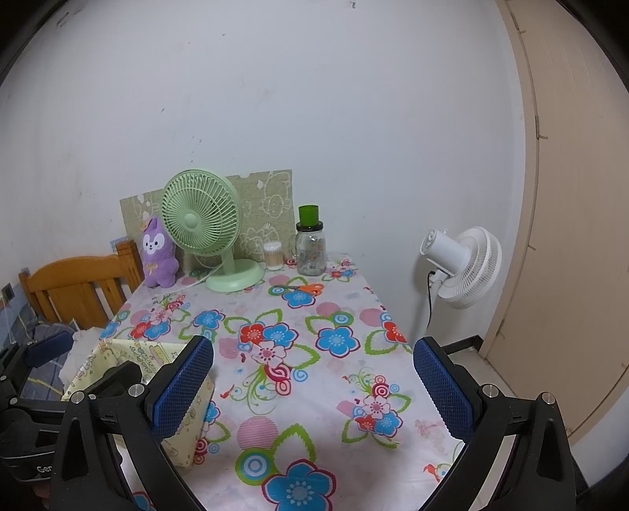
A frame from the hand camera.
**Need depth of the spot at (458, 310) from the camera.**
Roughly 104.7 centimeters.

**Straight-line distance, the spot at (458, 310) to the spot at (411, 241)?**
approx 53.4 centimeters

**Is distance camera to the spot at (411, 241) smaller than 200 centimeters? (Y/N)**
Y.

